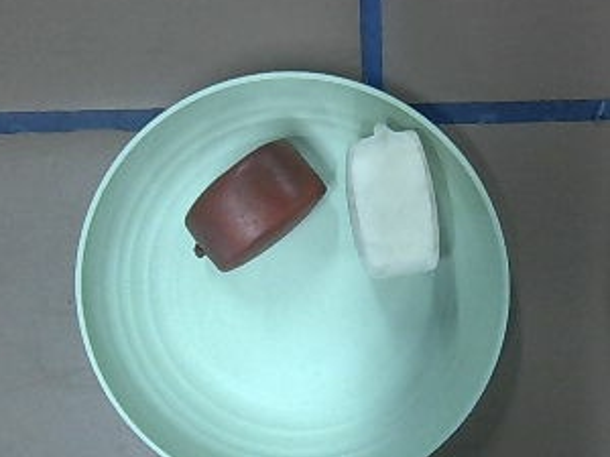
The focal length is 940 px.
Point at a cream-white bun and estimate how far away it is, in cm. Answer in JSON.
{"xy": [393, 200], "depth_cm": 40.6}
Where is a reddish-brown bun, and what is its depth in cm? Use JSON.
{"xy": [257, 206], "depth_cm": 41.0}
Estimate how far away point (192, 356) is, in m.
0.46
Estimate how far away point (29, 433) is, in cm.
47.0
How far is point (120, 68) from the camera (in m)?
0.44
